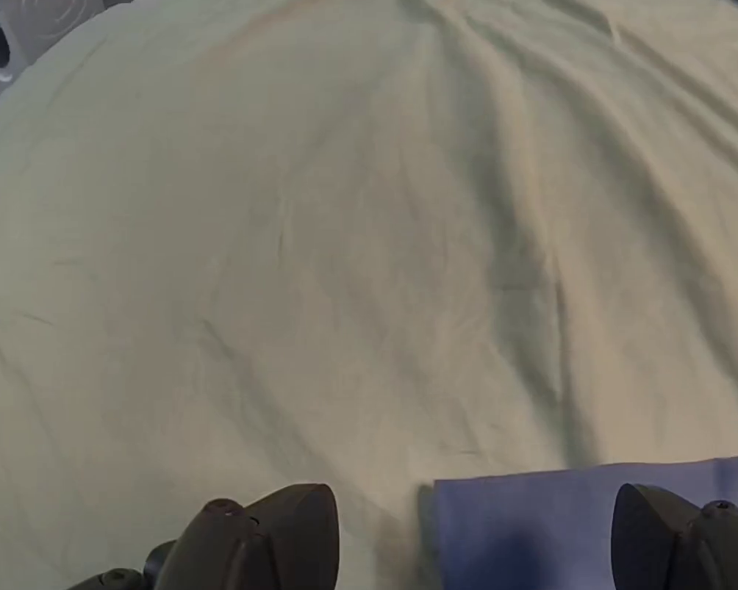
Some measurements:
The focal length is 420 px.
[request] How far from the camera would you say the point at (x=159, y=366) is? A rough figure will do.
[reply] 17 centimetres
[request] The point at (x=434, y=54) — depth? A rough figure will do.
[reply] 26 centimetres
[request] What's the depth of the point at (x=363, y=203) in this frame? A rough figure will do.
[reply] 19 centimetres
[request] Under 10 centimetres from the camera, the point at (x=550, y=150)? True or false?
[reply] False
